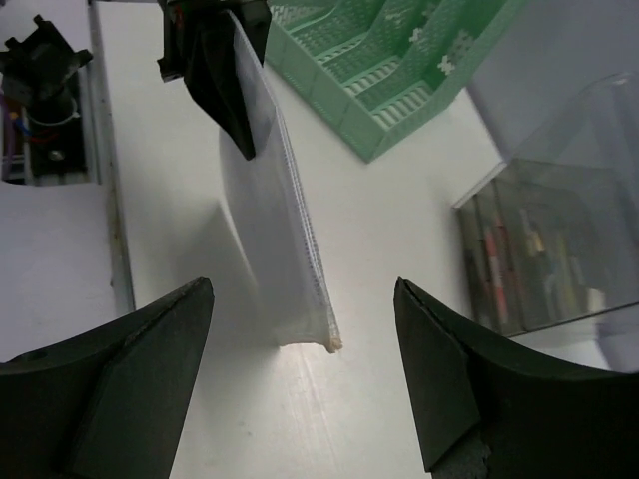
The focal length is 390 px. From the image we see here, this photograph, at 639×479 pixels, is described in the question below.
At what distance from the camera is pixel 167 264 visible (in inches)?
21.31

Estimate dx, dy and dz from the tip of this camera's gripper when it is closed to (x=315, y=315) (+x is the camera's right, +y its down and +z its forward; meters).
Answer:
(0.003, 0.029, 0.104)

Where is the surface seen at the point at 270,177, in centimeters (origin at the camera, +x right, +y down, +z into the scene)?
(-3.9, -5.4, 30.9)

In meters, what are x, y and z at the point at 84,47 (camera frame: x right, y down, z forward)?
(-0.395, -0.332, 0.648)

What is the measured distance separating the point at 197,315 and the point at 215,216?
47.6 centimetres

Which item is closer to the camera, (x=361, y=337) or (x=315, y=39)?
(x=361, y=337)

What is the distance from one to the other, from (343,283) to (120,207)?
1.130ft

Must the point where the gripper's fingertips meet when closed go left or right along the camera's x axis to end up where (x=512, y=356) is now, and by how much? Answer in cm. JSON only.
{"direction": "right", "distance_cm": 4.5}

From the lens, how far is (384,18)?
741 millimetres

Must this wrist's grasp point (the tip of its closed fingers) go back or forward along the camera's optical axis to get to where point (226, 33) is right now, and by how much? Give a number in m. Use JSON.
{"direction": "forward", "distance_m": 0.116}

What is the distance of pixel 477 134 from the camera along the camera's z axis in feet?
2.610

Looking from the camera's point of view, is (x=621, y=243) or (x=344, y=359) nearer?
(x=621, y=243)

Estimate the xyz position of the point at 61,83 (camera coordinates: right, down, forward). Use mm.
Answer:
(-334, -210, 500)

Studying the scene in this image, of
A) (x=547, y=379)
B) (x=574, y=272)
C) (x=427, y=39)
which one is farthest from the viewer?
(x=427, y=39)

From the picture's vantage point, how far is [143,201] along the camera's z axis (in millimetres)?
571

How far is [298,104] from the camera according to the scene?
28.15 inches

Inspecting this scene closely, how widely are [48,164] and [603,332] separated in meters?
0.799

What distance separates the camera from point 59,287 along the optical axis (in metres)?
0.493

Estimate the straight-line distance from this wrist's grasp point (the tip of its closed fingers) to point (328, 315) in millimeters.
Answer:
93

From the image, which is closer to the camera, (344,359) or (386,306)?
(344,359)

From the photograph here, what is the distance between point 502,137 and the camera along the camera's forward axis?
79.0 cm

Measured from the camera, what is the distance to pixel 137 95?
0.643m

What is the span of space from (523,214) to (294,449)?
1.421ft

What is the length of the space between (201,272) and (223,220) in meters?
0.089

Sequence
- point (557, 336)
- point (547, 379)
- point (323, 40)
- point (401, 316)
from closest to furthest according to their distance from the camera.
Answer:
point (547, 379), point (401, 316), point (557, 336), point (323, 40)

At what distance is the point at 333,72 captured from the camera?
76.4cm

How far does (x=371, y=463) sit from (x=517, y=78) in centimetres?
71.4
